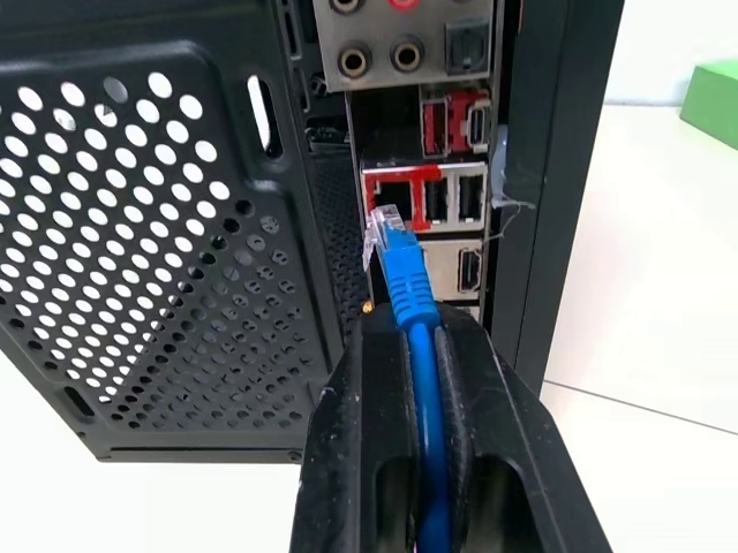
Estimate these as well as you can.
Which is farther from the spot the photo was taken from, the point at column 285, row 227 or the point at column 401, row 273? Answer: That would be the point at column 285, row 227.
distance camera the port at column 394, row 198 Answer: 11.8 cm.
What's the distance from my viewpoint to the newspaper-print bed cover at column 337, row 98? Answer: The camera can't see the newspaper-print bed cover from here.
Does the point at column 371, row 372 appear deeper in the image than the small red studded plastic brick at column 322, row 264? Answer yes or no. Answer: I can't find the small red studded plastic brick in this picture.
